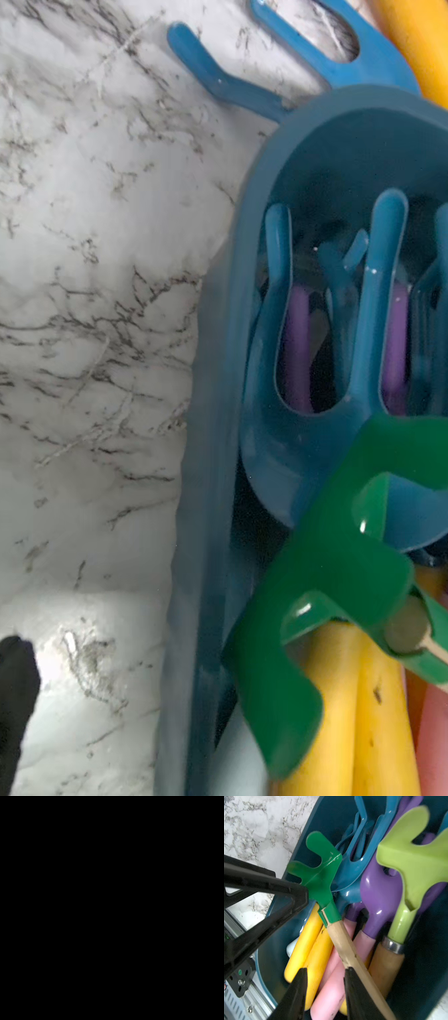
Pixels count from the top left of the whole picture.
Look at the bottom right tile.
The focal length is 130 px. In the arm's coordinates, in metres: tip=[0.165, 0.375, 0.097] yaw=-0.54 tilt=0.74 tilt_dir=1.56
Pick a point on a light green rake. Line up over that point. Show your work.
Light green rake: at (423, 859)
Going straight down, the gripper lands at: (341, 963)
Error right in the picture ≈ 0.071 m
Error up in the picture ≈ 0.081 m
Picture right, in the arm's axes = (cos(yaw), sin(yaw)) = (cos(-0.54), sin(-0.54)) = (0.858, -0.514)
Picture up, in the arm's axes = (-sin(yaw), cos(yaw)) = (0.514, 0.858)
Move = error right * picture right + error up * picture up = 0.071 * (0.858, -0.514) + 0.081 * (0.514, 0.858) = (0.103, 0.033) m
Target = tip + move = (0.165, 0.375) + (0.103, 0.033) = (0.268, 0.408) m
Length of the move = sqrt(0.103^2 + 0.033^2) = 0.108 m
Lined up before moving (within 0.02 m)? 0.108 >= 0.02, so no
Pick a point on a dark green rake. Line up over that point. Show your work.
Dark green rake: at (321, 873)
Going straight down, the gripper lands at: (341, 963)
Error right in the picture ≈ -0.008 m
Error up in the picture ≈ 0.080 m
Picture right, in the arm's axes = (cos(yaw), sin(yaw)) = (cos(-0.54), sin(-0.54)) = (0.858, -0.514)
Picture up, in the arm's axes = (-sin(yaw), cos(yaw)) = (0.514, 0.858)
Move = error right * picture right + error up * picture up = -0.008 * (0.858, -0.514) + 0.080 * (0.514, 0.858) = (0.034, 0.073) m
Target = tip + move = (0.165, 0.375) + (0.034, 0.073) = (0.199, 0.448) m
Length of the move = sqrt(0.034^2 + 0.073^2) = 0.081 m
Lined up before moving (within 0.02 m)? 0.081 >= 0.02, so no
